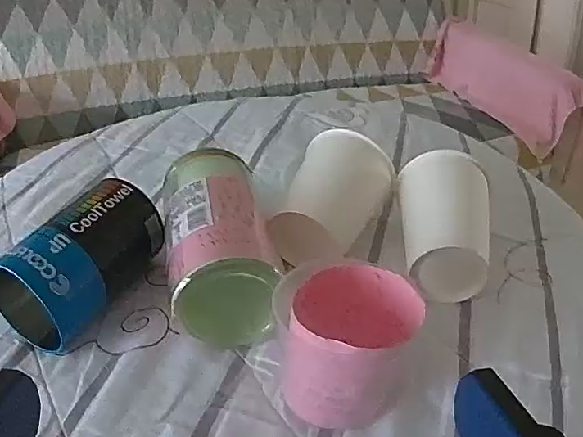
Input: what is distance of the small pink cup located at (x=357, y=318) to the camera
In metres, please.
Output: 0.237
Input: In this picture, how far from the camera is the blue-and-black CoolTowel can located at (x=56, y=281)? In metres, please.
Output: 0.261
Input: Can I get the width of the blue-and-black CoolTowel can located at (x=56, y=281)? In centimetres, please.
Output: 6.1
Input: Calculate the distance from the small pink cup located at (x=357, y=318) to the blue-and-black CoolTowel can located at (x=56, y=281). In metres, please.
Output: 0.159
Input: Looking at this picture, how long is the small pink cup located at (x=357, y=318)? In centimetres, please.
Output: 8.3
